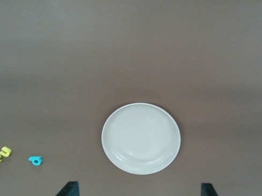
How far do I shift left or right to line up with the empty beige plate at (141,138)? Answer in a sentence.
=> The side offset from the fingertips to the empty beige plate at (141,138) works out to 0.022 metres left.
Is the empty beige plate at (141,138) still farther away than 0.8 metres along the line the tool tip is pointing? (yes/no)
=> no
